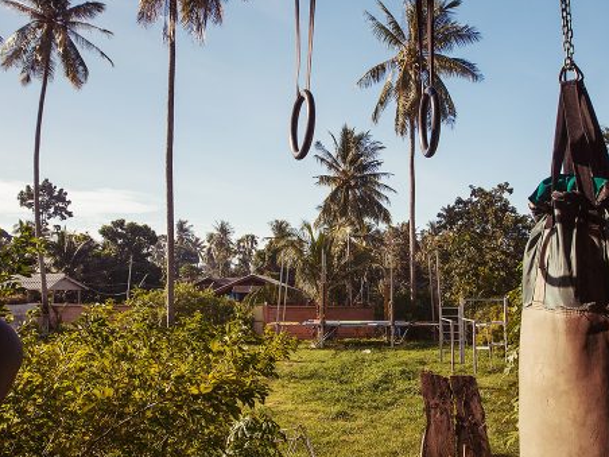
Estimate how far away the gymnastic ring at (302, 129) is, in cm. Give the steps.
Edge pixels: (305, 88), (300, 160)
True size ≈ 32.9 cm
Apparent size = √((305 − 300)² + (160 − 88)²) = 72 px
Focal length ≈ 580 px
Depth = focal length × true size ÷ apparent size = 580 × 32.9 ÷ 72 = 265.0 cm
